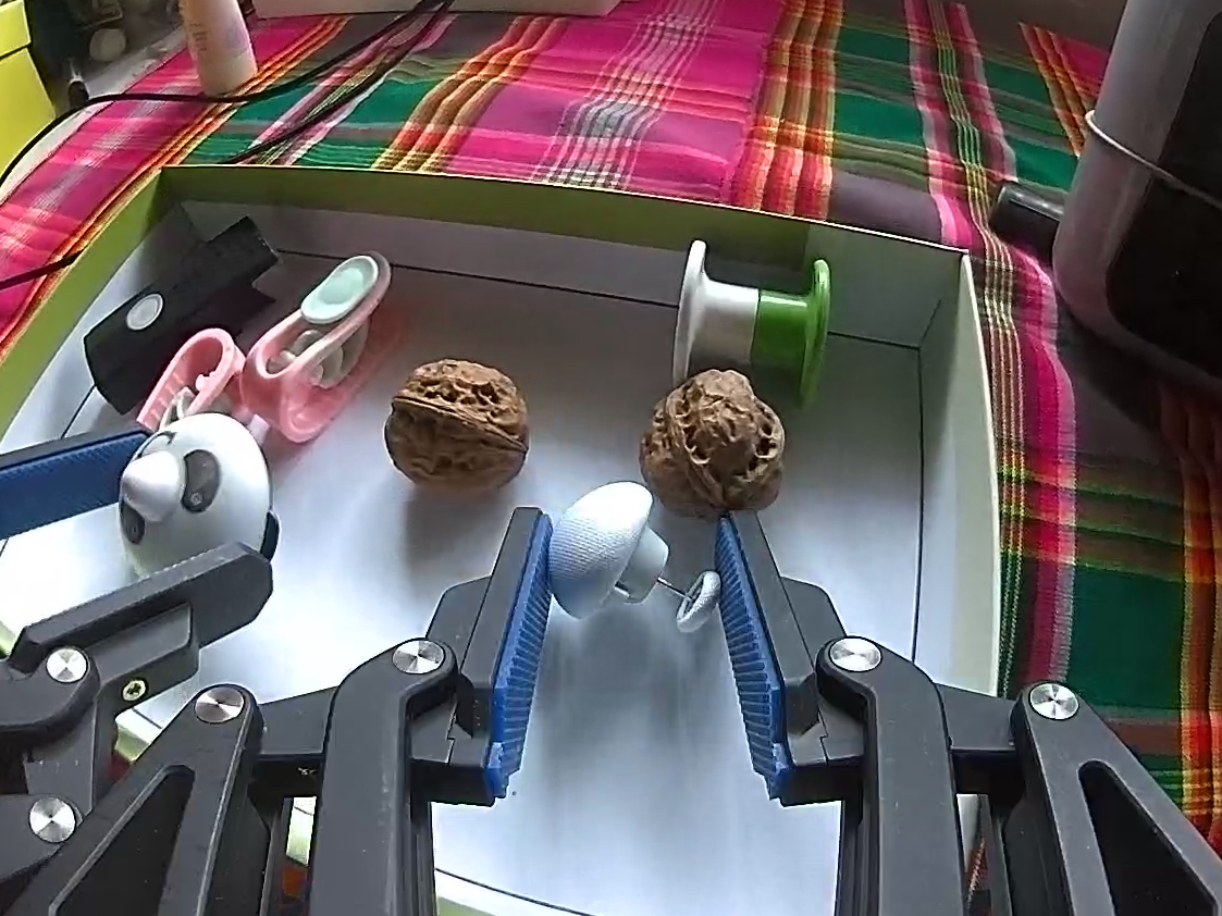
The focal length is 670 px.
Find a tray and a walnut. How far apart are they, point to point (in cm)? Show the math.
Tray: pixel (641, 856), depth ≈ 9.6 cm
Walnut: pixel (714, 444), depth ≈ 12.0 cm
Difference in the image plane ≈ 7.4 cm
Depth difference = 12.0 - 9.6 = 2.4 cm
Straight-line distance = √(difference in the image plane² + depth difference²) = √(7.4² + 2.4²) = 7.8 cm
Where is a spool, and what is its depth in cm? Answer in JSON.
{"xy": [726, 325], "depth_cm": 13.6}
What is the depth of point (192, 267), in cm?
15.9
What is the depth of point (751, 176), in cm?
20.4
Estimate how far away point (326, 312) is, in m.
0.146
